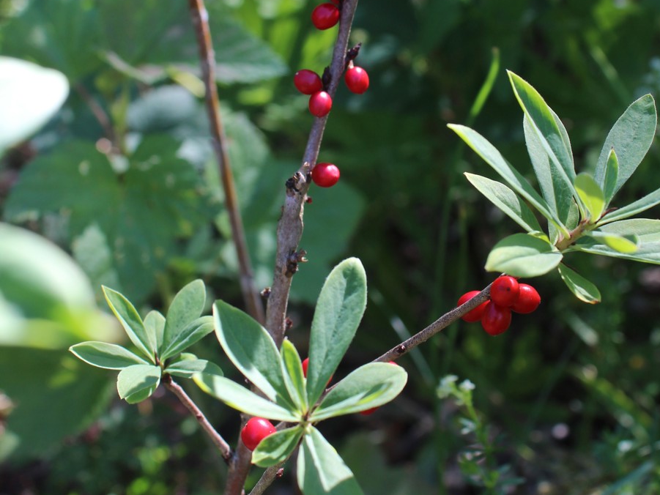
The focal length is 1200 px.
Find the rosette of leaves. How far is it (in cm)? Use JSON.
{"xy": [584, 199], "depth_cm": 34.4}
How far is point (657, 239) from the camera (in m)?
0.36
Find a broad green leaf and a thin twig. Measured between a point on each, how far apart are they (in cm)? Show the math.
Broad green leaf: pixel (335, 323), depth ≈ 36.6 cm
Thin twig: pixel (200, 417), depth ≈ 38.8 cm
Gap across the image ≈ 5.6 cm
Depth gap = 38.8 - 36.6 = 2.2 cm
Total distance = √(gap across the image² + depth gap²) = √(5.6² + 2.2²) = 6.0 cm
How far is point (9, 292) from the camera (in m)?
0.24
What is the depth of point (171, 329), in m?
0.38
